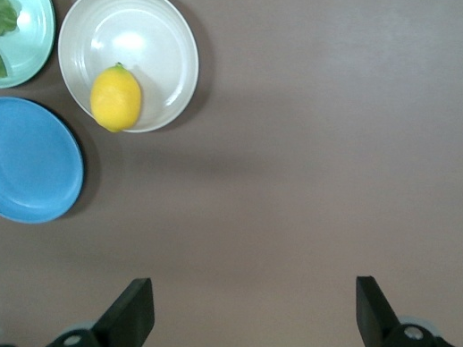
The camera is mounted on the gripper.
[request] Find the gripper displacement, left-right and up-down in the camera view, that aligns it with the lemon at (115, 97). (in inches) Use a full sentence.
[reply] The lateral and vertical move bringing the gripper in line with the lemon at (115, 97) is 7.7 inches left and 4.0 inches up.
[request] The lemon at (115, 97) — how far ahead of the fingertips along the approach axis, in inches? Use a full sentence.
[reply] In the pointing direction, the distance still to close between the jaws and the lemon at (115, 97) is 11.6 inches.
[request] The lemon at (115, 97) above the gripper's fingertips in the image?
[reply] Yes.
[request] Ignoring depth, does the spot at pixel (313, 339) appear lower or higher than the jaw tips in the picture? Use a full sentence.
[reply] The spot at pixel (313, 339) is lower in the picture.
